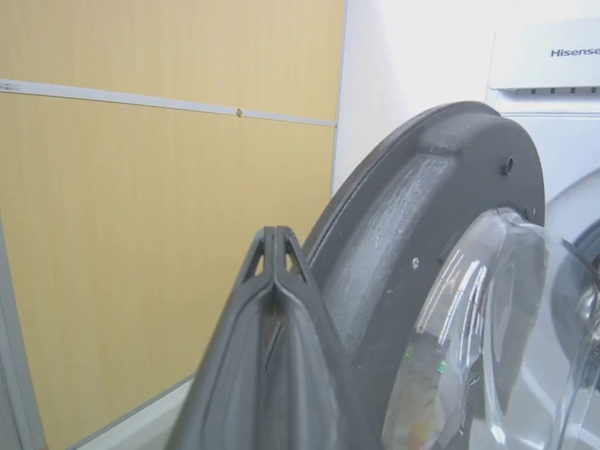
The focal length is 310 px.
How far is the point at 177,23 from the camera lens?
0.59 meters

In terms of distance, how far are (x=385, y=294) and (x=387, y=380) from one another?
0.06 m

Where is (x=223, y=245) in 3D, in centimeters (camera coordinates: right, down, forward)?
(-21.6, 5.8, 85.1)

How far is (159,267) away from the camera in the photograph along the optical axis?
0.70m

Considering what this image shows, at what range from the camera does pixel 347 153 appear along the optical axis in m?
1.10

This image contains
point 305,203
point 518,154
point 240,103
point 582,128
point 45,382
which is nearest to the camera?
point 518,154

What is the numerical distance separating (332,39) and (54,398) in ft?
4.01

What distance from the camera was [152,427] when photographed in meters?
0.76

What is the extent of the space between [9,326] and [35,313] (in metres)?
0.04

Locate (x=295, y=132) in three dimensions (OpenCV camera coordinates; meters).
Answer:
(-0.015, -0.297, 0.983)

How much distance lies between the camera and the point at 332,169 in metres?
1.20

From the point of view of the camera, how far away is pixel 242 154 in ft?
2.73

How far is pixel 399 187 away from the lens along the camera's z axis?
196mm

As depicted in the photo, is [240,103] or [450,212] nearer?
[450,212]

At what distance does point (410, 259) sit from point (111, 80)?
0.60m

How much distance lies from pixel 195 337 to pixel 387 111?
881 mm

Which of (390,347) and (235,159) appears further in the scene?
(235,159)

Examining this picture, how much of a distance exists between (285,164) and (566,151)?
701mm

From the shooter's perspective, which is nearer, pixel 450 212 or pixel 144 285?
pixel 450 212

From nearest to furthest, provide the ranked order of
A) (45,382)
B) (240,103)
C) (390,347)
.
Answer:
(390,347)
(45,382)
(240,103)

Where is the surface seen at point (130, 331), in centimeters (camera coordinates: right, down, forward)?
(-38.6, 24.3, 67.3)

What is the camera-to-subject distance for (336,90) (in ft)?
3.61

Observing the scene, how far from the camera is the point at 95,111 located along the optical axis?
0.52 metres
